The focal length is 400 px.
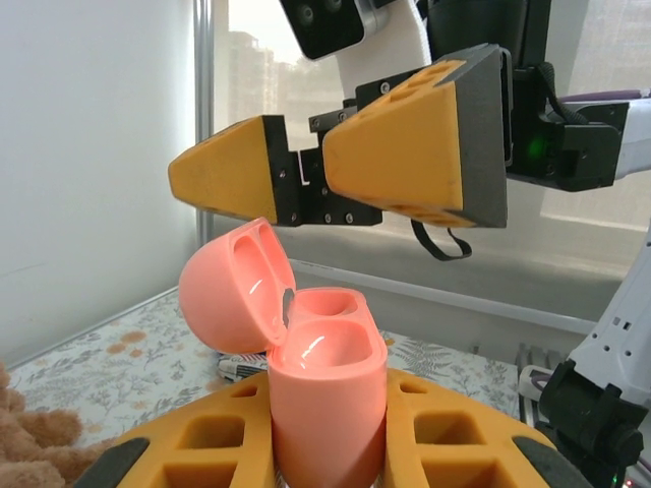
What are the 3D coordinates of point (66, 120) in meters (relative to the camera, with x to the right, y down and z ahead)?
(-0.417, -0.203, 0.650)

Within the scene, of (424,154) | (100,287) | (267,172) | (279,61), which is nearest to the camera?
(424,154)

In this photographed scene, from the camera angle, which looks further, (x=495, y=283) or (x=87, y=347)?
(x=495, y=283)

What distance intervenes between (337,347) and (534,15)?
25.9 centimetres

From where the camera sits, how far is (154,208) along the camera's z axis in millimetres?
858

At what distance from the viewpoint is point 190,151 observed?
0.610ft

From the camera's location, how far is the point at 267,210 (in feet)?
0.714

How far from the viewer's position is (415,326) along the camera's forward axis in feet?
2.894

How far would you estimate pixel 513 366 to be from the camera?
700 mm

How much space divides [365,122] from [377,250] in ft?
2.590

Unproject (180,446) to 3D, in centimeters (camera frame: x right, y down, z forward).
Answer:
(-2.2, 3.2, 6.3)

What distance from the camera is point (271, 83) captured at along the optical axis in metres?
0.866

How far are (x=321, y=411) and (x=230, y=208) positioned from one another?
6.00 inches

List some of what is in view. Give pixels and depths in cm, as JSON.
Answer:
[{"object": "pink case", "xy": [326, 376], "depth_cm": 6.1}]

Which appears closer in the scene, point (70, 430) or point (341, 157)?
point (341, 157)

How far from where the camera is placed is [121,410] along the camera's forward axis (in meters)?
0.533

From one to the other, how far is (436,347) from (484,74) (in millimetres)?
694

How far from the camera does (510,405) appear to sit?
599 millimetres
